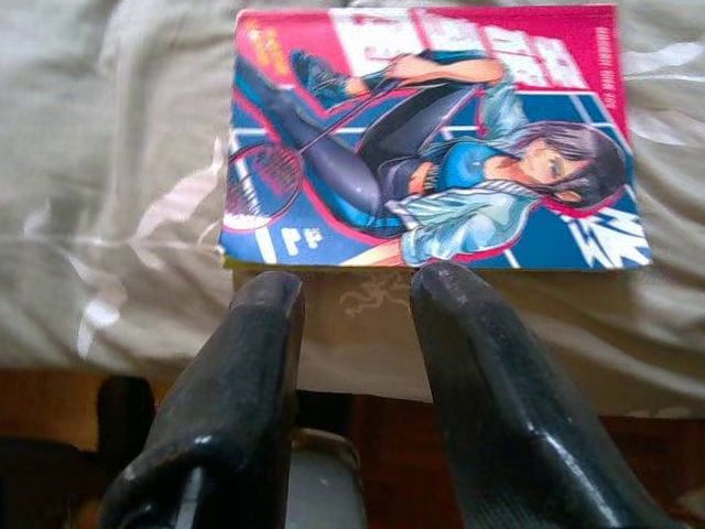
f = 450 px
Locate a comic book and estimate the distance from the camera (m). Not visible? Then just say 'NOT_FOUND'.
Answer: (441,142), 0.239 meters
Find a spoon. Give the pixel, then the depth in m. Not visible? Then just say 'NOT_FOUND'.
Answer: NOT_FOUND
